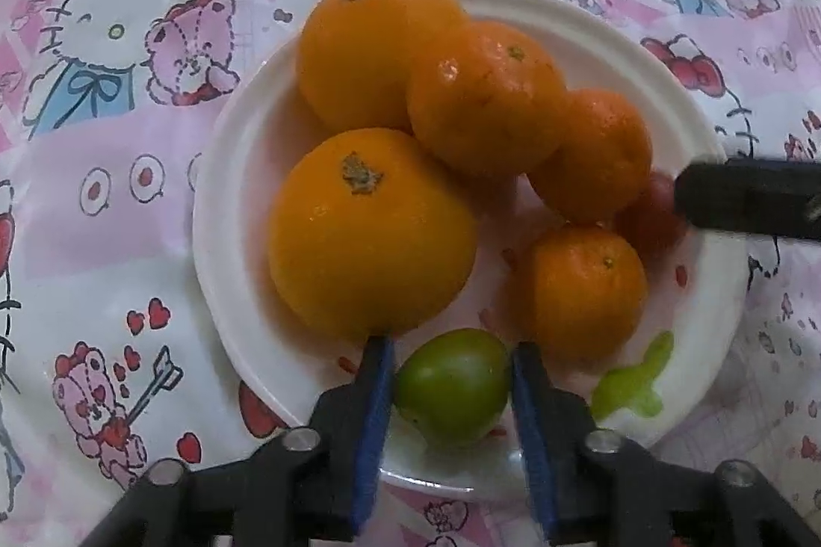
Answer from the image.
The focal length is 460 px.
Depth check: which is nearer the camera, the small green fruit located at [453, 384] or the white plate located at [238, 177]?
the small green fruit

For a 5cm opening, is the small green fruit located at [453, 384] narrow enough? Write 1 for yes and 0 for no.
1

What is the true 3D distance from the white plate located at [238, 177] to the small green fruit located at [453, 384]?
Estimated: 9.7cm.

